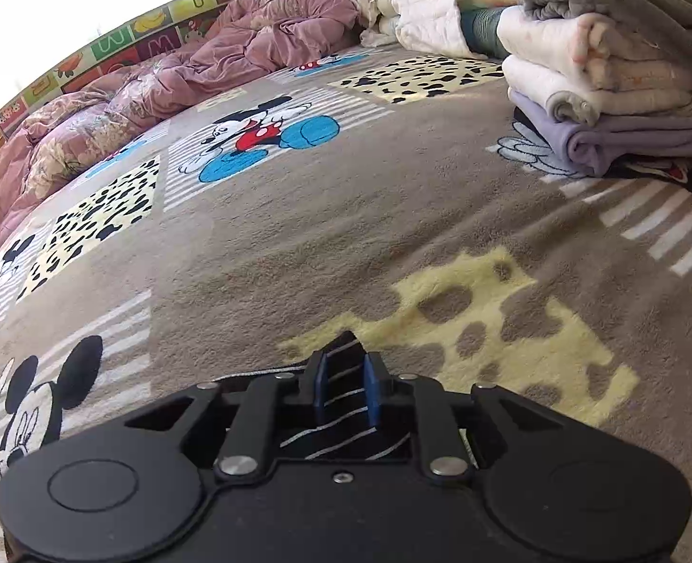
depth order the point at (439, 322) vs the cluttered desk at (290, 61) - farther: Not in frame
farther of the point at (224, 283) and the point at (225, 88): The point at (225, 88)
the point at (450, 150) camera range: 29.4 centimeters
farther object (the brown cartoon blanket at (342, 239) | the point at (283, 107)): The point at (283, 107)
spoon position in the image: Spoon not visible
